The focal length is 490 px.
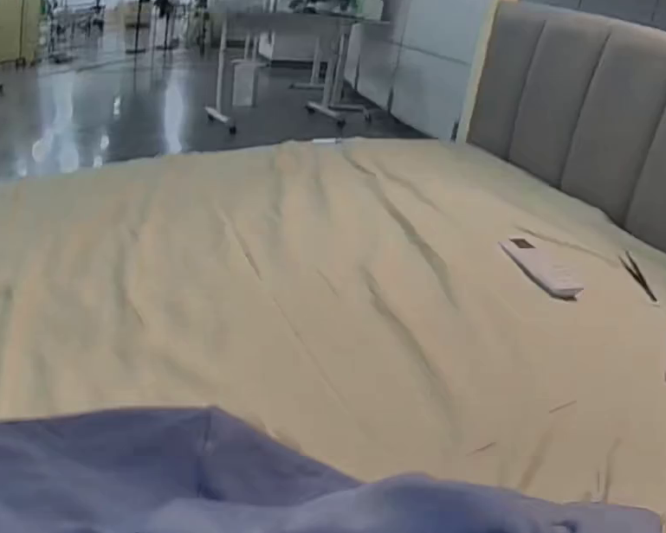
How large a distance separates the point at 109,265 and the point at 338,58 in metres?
3.239

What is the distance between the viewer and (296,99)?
13.218 ft

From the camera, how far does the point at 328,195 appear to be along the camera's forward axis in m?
0.734

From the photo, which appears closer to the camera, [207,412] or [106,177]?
[207,412]

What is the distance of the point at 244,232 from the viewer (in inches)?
23.89

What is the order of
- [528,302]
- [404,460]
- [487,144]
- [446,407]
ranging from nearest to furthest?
[404,460]
[446,407]
[528,302]
[487,144]

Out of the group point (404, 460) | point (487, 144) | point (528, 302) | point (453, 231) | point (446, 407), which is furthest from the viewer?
point (487, 144)

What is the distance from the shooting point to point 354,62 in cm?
418.1

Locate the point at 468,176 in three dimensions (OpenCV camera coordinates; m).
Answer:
(0.237, -0.167, 0.870)

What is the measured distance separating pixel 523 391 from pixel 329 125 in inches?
122.90

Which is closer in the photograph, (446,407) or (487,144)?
(446,407)

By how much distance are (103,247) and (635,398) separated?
591 millimetres

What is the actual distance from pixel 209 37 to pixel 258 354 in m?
6.750

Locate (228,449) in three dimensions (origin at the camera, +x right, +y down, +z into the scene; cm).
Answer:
(-7.1, 11.1, 29.8)

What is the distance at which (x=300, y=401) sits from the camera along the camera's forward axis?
1.185ft

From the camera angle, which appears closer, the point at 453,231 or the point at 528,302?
the point at 528,302

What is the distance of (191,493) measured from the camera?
0.275 metres

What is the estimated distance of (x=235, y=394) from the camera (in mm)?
365

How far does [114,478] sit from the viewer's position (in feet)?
0.914

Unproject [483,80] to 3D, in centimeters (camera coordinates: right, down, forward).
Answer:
(30.9, -42.6, 102.9)

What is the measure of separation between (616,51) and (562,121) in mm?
171

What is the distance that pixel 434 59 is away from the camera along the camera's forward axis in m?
2.949

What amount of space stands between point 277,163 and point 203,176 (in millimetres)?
141
